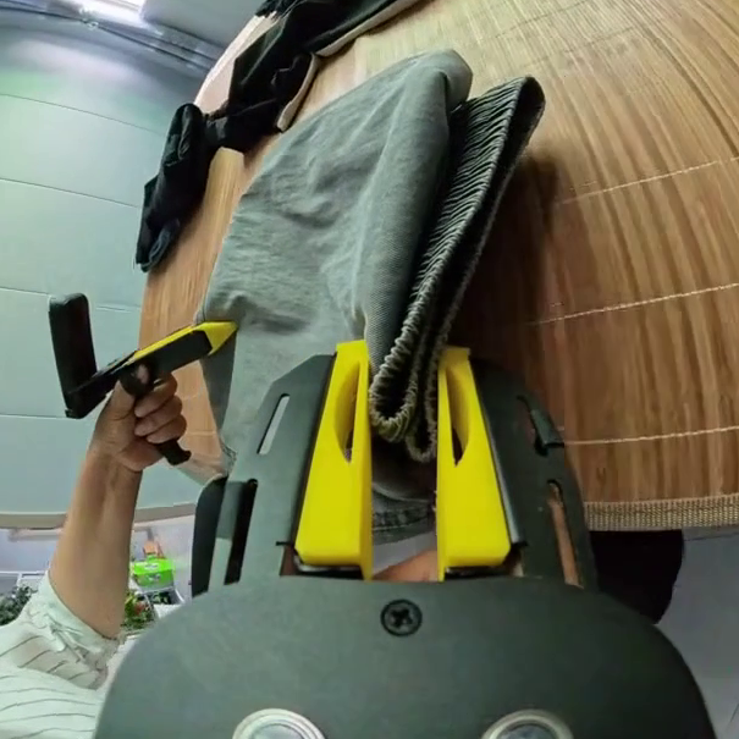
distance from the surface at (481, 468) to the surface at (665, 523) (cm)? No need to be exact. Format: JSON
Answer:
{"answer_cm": 14}
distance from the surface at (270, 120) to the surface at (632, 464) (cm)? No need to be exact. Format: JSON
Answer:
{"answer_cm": 63}
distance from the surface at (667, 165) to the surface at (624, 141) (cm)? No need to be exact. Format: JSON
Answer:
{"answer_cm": 3}
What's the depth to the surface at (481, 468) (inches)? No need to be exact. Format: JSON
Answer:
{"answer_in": 3}
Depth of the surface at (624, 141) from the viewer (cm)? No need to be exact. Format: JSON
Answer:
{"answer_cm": 14}
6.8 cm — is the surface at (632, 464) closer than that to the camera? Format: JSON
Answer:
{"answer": false}
